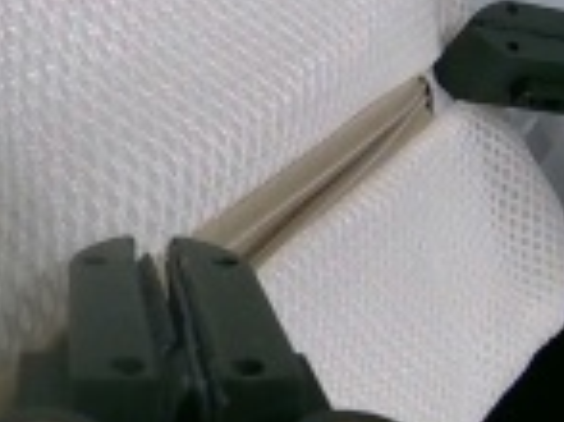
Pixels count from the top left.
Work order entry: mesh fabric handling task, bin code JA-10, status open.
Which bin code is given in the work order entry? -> JA-10
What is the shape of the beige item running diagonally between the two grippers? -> It is a long, narrow strip with folds along its length.
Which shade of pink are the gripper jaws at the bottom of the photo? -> Not pink; they're dark, greenish-grey.
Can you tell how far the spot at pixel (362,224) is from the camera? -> 194 mm.
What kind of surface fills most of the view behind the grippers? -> White mesh fabric
